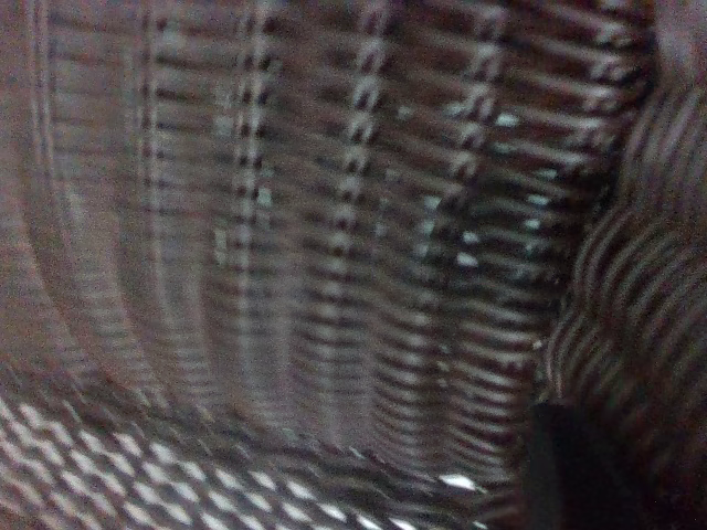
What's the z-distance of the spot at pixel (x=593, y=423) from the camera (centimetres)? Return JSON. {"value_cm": 11.7}
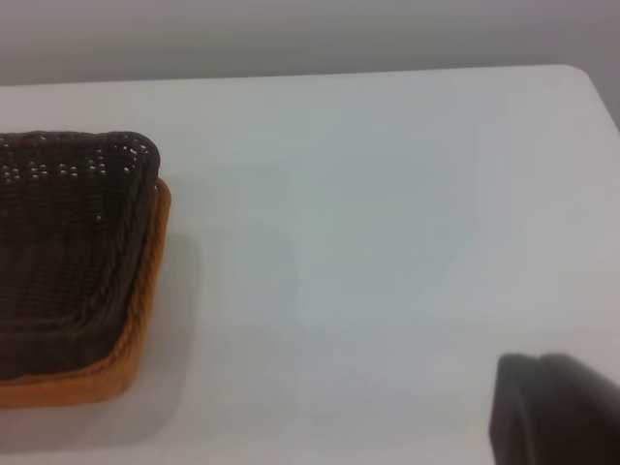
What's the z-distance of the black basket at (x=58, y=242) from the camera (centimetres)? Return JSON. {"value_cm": 52.3}
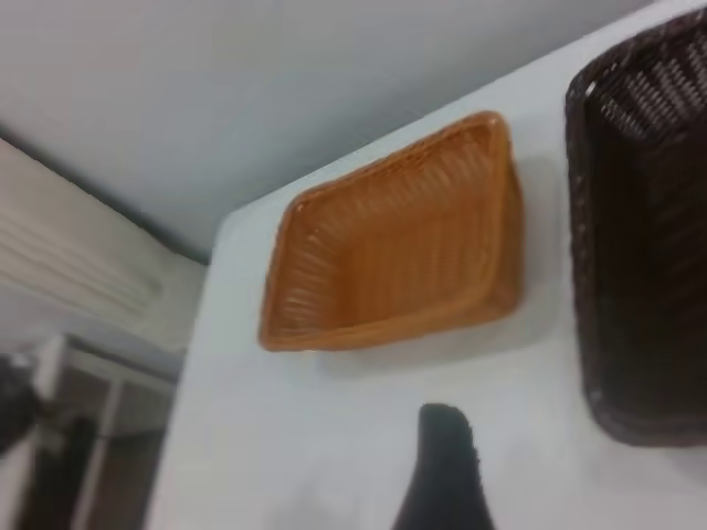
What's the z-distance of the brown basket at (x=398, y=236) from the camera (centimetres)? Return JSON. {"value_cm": 72.6}
